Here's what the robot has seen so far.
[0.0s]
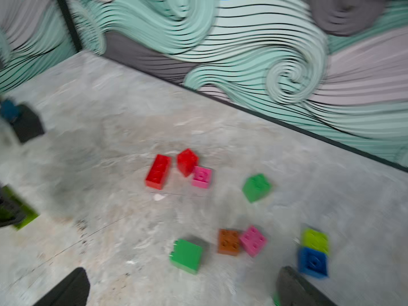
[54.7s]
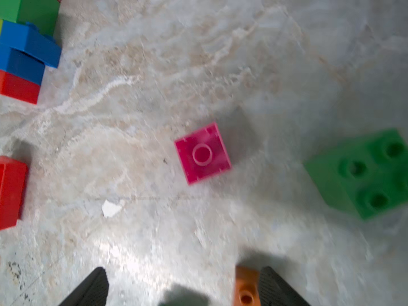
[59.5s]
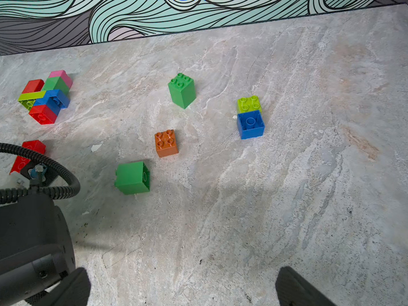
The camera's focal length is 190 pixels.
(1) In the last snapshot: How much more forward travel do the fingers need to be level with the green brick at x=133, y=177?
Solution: 17.1 cm
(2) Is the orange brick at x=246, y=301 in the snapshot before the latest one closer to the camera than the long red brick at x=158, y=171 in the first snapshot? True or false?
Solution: True
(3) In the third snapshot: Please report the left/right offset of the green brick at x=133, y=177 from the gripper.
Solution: Left: 6.5 cm
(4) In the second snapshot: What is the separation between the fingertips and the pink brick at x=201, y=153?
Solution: 7.2 cm
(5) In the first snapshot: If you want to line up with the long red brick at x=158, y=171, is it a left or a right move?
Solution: Left
